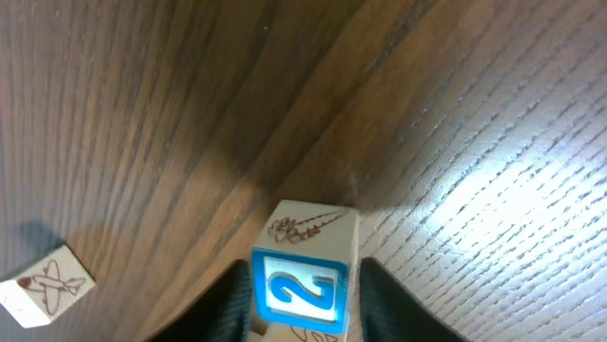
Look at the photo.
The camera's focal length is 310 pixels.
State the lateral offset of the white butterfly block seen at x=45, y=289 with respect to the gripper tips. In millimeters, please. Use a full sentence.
The off-center distance of the white butterfly block seen at x=45, y=289 from the gripper centerline is 135 mm to the left.
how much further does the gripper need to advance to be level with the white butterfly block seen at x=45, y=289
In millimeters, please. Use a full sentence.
In the pointing direction, the distance still to close between the jaws and the white butterfly block seen at x=45, y=289 is 47 mm.
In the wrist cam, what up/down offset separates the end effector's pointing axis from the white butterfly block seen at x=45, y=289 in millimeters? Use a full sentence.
From the hand camera's perspective, the white butterfly block seen at x=45, y=289 is offset from the gripper centerline by 53 mm down.
